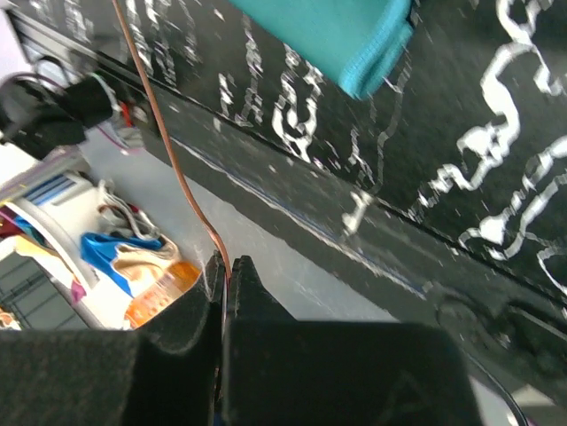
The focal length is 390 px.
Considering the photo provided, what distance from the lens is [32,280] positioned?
2412mm

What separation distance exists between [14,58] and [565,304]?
828 millimetres

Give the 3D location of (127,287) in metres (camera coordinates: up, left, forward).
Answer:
(-0.169, 0.359, 0.849)

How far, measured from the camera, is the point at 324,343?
3.3cm

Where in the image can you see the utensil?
(171,151)

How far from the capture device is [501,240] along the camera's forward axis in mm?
255

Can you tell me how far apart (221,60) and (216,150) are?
11.5 cm

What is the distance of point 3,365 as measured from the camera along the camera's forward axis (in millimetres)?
29

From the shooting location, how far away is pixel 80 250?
729 mm

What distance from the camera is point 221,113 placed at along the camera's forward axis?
37.4 centimetres

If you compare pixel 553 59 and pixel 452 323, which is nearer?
pixel 553 59

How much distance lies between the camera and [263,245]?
473 millimetres

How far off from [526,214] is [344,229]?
5.94 inches

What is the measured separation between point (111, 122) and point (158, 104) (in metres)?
0.176

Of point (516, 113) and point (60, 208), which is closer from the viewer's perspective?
point (516, 113)

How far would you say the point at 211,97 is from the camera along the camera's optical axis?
369 millimetres

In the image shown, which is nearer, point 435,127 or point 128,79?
point 435,127

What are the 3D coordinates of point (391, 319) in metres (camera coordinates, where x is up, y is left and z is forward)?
(-0.105, -0.105, 0.386)
